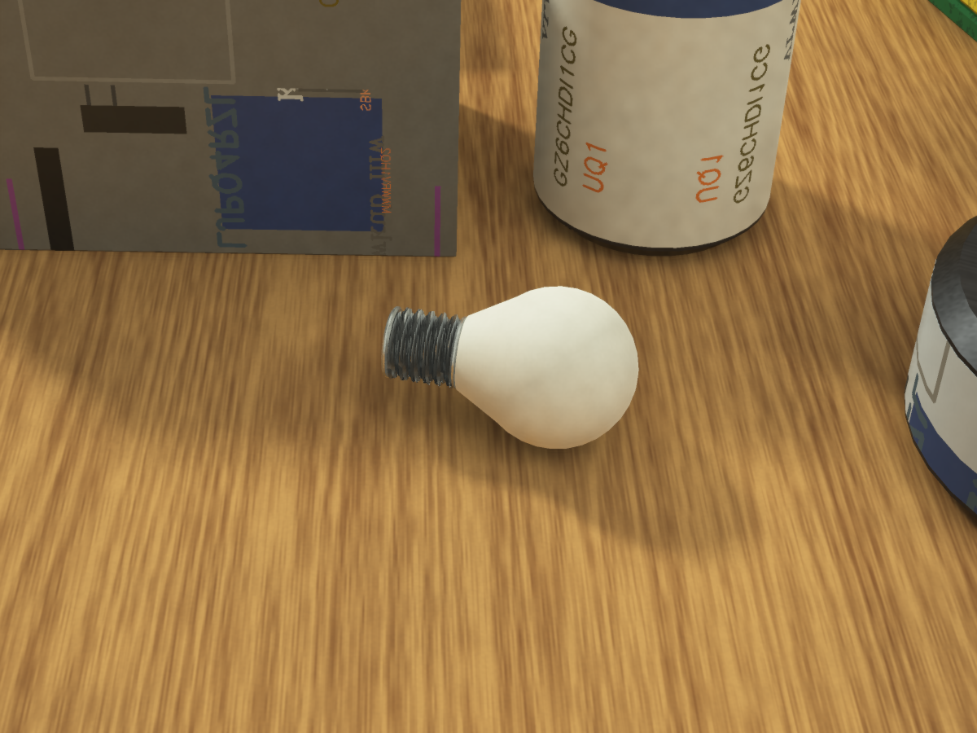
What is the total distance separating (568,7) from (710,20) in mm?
29

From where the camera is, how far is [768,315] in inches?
13.36

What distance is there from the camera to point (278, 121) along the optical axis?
33.1cm

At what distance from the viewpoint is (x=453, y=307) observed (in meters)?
0.34

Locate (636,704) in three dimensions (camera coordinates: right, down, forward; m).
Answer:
(0.023, 0.053, 0.258)

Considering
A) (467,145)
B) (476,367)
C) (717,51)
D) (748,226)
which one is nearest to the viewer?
(476,367)

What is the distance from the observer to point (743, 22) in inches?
12.55

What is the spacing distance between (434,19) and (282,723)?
0.457 feet

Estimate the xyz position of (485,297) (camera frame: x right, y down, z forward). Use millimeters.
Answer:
(-1, -14, 342)

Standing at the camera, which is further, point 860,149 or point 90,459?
point 860,149

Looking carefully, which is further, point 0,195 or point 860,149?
point 860,149

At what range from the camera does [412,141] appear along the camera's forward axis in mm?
334

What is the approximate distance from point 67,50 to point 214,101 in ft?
0.10

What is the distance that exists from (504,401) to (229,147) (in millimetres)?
87

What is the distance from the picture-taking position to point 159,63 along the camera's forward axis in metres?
0.32

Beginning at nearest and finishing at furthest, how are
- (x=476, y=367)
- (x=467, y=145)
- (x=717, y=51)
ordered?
(x=476, y=367) < (x=717, y=51) < (x=467, y=145)

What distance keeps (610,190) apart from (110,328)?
0.349 ft

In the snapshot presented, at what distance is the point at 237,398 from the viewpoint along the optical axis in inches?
12.36

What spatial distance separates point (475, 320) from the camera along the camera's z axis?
29.7 cm

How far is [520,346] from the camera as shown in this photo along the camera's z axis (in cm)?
28.8

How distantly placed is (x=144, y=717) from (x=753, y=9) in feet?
0.57

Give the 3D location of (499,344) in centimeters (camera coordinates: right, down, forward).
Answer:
(0.2, -0.4, 29.0)

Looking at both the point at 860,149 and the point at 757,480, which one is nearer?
the point at 757,480
